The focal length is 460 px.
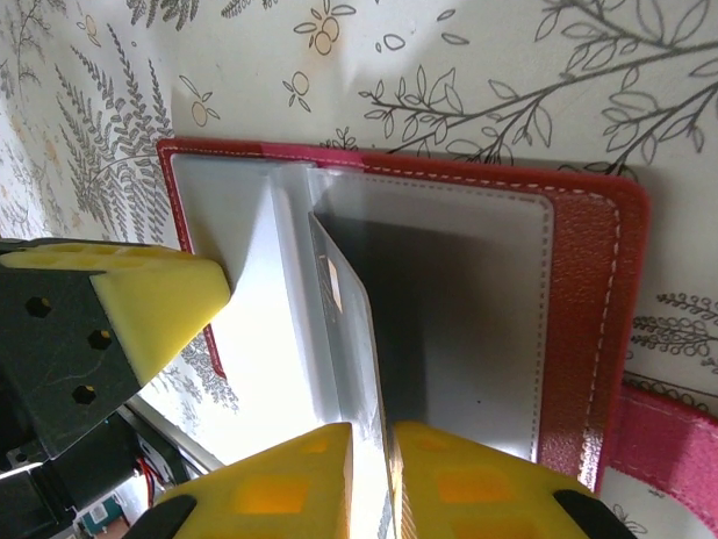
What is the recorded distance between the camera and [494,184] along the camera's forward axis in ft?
0.278

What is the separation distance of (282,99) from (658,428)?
11.2 cm

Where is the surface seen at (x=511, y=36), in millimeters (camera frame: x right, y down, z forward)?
(26, -40, 76)

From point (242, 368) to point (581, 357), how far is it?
145 mm

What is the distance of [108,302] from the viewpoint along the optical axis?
127 millimetres

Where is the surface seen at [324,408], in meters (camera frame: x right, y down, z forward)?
(-0.011, 0.043, 0.142)

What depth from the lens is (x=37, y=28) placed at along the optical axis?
0.701ft

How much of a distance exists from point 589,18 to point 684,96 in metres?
0.018

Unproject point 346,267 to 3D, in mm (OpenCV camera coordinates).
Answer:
(-3, 0, 100)

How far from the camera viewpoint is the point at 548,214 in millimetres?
80

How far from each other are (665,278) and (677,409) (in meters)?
0.025

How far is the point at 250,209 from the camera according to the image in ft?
0.437

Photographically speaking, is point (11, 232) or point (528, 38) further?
point (11, 232)

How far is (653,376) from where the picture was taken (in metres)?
0.082

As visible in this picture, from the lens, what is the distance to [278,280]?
13.8cm

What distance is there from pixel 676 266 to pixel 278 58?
9.9cm

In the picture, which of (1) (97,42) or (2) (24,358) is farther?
(1) (97,42)

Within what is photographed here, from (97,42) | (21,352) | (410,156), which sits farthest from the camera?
(97,42)

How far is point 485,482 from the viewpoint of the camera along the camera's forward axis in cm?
7.0

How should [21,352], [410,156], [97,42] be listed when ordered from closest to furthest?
[410,156] → [21,352] → [97,42]

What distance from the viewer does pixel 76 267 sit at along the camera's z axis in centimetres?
13.1

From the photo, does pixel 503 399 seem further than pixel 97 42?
No
